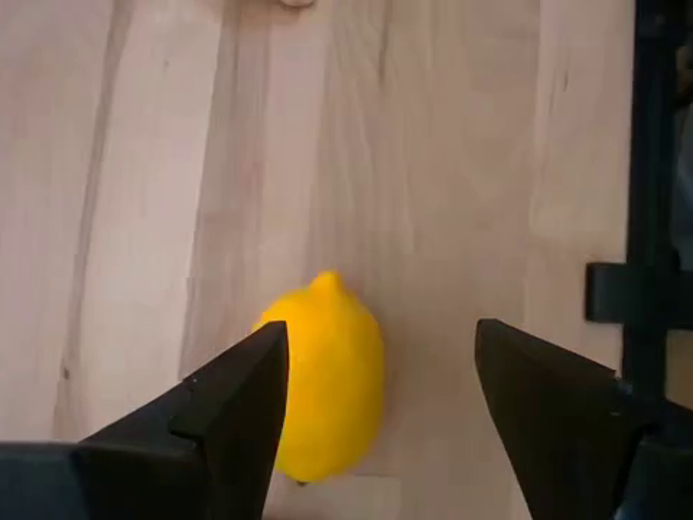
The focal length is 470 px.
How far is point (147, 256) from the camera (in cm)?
19.2
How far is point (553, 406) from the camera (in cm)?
7.4
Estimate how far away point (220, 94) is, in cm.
19.9
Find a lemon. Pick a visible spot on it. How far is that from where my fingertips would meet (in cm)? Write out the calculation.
Where the fingertips would meet: at (379, 346), depth ≈ 11.0 cm
Lemon: at (334, 416), depth ≈ 14.7 cm
Forward = object depth - fingertip depth = 14.7 - 11.0 = 3.7 cm
Right of the fingertips ≈ -1.1 cm
Down from the fingertips ≈ 2.9 cm
Straight-line distance = √(forward² + right² + down²) = √(3.7² + (-1.1)² + 2.9²) = 4.8 cm
